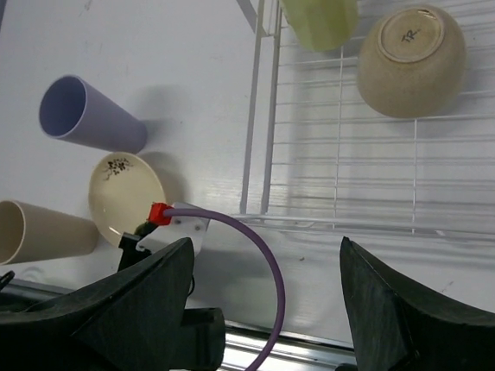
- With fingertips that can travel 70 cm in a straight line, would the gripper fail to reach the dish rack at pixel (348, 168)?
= Nope
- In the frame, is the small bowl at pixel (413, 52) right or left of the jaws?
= right
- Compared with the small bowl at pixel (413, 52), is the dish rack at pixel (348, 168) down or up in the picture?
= down
